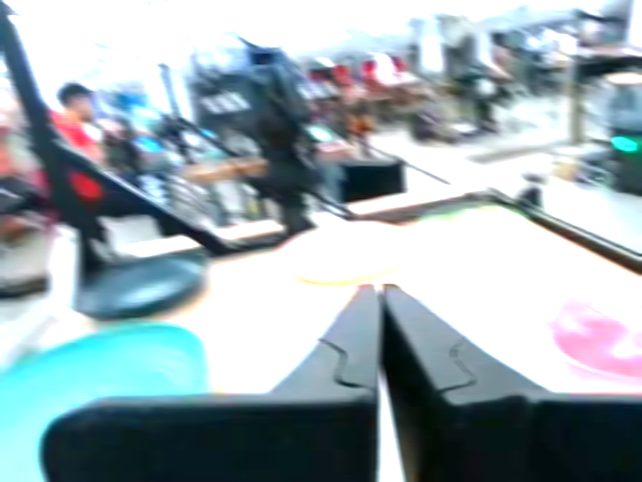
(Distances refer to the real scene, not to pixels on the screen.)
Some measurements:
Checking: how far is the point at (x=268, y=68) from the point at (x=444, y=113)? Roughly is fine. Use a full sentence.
The straight-line distance between the point at (x=268, y=68) and the point at (x=444, y=113) is 437 centimeters.
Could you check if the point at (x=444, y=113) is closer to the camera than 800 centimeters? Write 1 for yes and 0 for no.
1
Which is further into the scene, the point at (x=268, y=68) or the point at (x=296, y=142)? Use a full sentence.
Seen from the camera, of the point at (x=268, y=68) and the point at (x=296, y=142) the further one is the point at (x=296, y=142).
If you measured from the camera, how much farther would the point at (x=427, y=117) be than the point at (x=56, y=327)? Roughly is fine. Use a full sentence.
Behind the point at (x=56, y=327), at a greater camera distance, sits the point at (x=427, y=117), by 394 centimeters.
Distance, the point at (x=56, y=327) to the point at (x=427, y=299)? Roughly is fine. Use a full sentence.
As the crow flies, the point at (x=56, y=327) to the point at (x=427, y=299) is 50 centimeters.
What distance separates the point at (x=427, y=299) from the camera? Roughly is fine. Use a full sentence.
The camera is separated from the point at (x=427, y=299) by 46 centimeters.
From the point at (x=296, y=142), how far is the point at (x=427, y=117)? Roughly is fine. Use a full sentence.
The straight-line distance between the point at (x=296, y=142) and the point at (x=427, y=117) is 419 centimeters.
